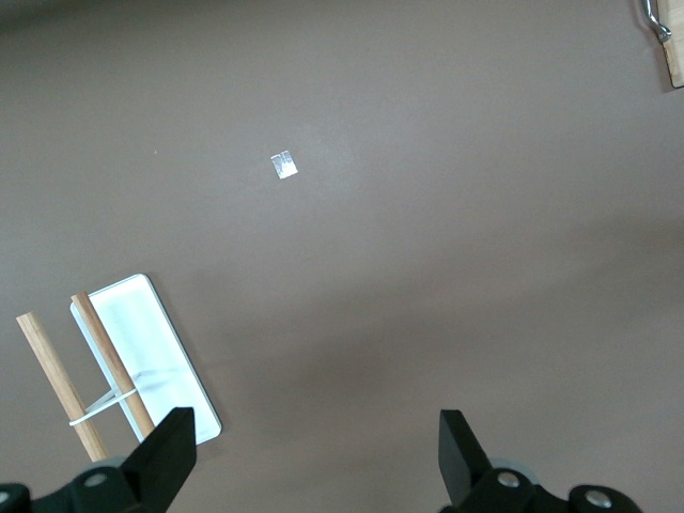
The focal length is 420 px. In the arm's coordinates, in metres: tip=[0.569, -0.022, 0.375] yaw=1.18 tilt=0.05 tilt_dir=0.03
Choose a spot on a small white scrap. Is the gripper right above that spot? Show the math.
Small white scrap: at (283, 162)
Going straight down, the gripper lands at: (331, 269)
Error right in the picture ~ -0.057 m
Error up in the picture ~ 0.139 m
Picture right, in the arm's axes = (cos(yaw), sin(yaw)) = (cos(1.18), sin(1.18)) = (0.381, 0.925)
Picture up, in the arm's axes = (-sin(yaw), cos(yaw)) = (-0.925, 0.381)
Move = error right * picture right + error up * picture up = -0.057 * (0.381, 0.925) + 0.139 * (-0.925, 0.381) = (-0.150, 0.000) m
New position = tip + move = (0.569, -0.022) + (-0.150, 0.000) = (0.419, -0.022) m
Distance to move = sqrt((-0.150)**2 + 0.000**2) = 0.150 m
Lined up (within 0.02 m)? 0.150 >= 0.02, so no
